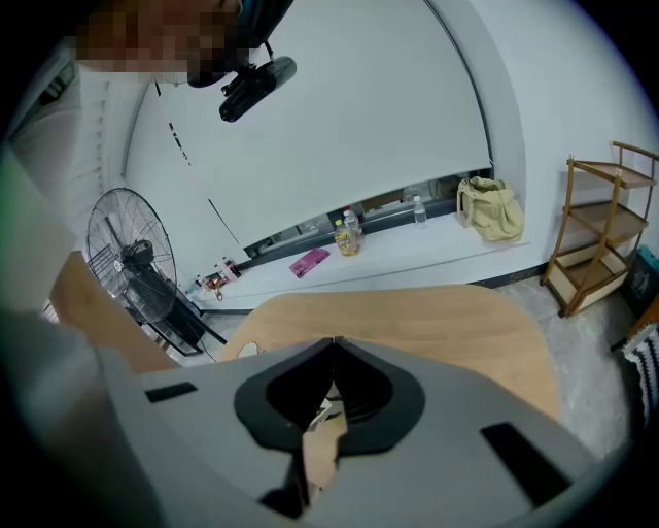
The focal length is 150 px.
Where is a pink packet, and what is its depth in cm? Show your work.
Pixel: (316, 256)
Edge pixels: (293, 273), (323, 249)
Apparent size = √((323 - 293)² + (273 - 249)²) = 38 px
Actual size ≈ 24.1 cm
Distance = focal length · actual size / apparent size = 150 · 24.1 / 38 = 95.1 cm
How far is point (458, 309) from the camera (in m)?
0.307
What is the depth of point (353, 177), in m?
0.697
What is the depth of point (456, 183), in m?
0.757
